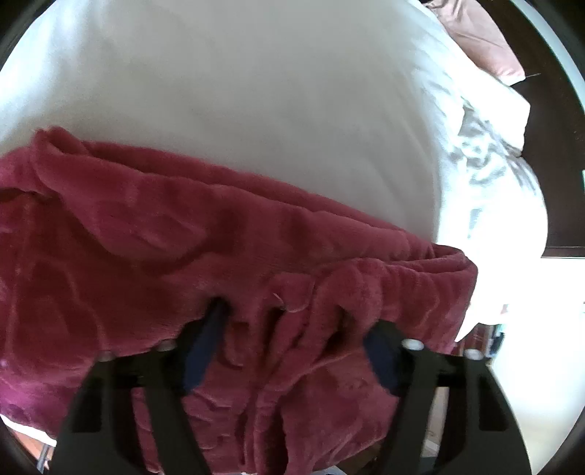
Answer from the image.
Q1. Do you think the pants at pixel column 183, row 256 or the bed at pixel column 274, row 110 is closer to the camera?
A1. the pants

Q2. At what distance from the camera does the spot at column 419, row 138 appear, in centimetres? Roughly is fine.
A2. 22 cm

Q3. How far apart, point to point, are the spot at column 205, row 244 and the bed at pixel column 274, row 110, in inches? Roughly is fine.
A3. 4 in

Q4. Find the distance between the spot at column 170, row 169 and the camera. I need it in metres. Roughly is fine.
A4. 0.11 m

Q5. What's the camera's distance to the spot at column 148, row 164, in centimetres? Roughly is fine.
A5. 11 cm

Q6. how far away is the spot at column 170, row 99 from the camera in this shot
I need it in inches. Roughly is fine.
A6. 4 in

